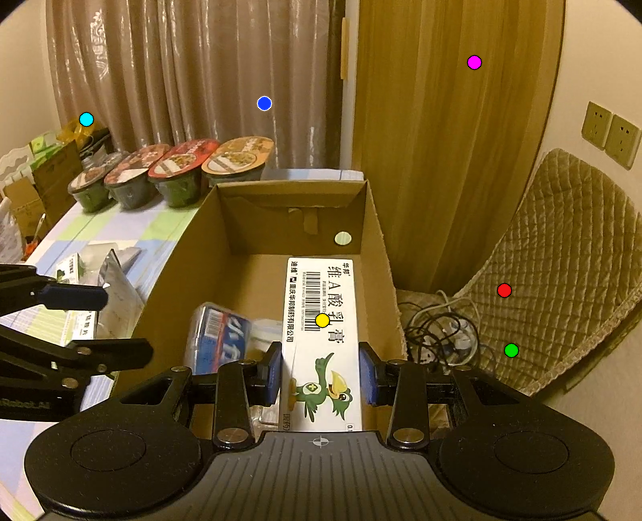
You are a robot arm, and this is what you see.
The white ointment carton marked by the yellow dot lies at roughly 5.6 in from the camera.
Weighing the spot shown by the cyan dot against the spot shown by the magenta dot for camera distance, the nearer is the spot shown by the magenta dot.
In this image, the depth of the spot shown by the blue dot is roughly 51.6 in.
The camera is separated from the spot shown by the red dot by 26.3 in.
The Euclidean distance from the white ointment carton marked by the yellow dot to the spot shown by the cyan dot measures 74.9 in.
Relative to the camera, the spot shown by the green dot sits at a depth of 23.6 in.
